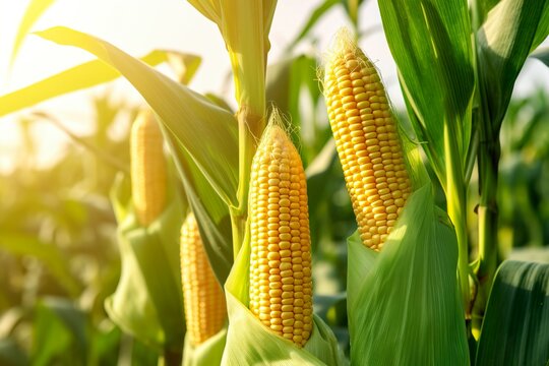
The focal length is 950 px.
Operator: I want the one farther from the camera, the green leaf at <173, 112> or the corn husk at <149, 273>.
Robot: The corn husk.
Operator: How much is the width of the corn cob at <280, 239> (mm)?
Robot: 42mm.
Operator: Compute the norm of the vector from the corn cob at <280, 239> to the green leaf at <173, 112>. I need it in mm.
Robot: 143mm.
